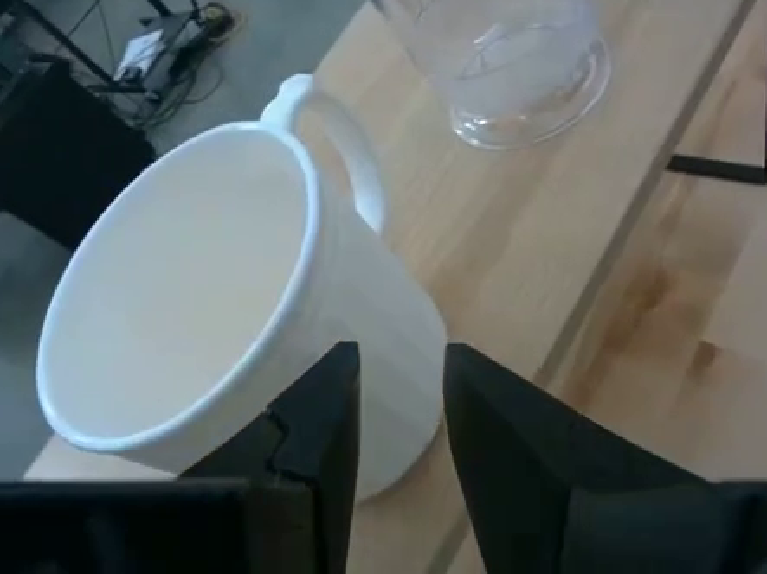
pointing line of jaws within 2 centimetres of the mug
no
